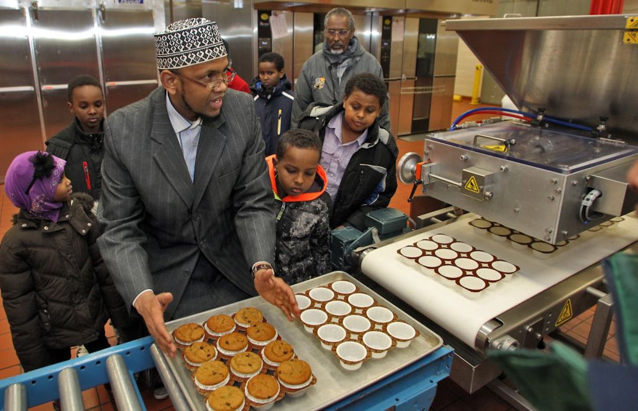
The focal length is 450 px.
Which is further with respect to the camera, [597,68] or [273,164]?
[273,164]

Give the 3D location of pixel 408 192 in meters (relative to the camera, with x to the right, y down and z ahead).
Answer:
(0.98, -0.14, 4.97)

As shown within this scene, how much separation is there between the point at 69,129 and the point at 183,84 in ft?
4.70

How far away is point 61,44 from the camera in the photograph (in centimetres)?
491

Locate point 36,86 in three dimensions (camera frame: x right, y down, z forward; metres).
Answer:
(-3.07, -1.29, 4.94)

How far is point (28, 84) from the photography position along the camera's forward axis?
16.1 feet

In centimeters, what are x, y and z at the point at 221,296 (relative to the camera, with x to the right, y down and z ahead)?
(-35, 32, 161)

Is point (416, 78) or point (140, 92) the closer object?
point (140, 92)

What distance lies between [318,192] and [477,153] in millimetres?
691

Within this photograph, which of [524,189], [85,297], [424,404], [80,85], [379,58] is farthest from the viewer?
[379,58]

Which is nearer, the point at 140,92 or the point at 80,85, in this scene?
the point at 80,85

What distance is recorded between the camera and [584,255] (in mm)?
1589

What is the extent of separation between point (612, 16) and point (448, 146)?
0.58 m

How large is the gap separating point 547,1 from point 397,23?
15.4 feet

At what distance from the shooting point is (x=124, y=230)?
1.39 metres

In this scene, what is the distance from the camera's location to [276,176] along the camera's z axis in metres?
1.95

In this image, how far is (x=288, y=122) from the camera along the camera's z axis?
11.7 feet

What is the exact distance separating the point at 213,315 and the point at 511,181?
3.27 ft

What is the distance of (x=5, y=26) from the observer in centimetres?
462

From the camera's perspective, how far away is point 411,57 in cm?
722

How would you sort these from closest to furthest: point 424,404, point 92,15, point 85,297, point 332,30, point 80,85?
point 424,404 < point 85,297 < point 80,85 < point 332,30 < point 92,15

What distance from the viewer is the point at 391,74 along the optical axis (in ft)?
23.3

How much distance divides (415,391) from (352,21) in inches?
106
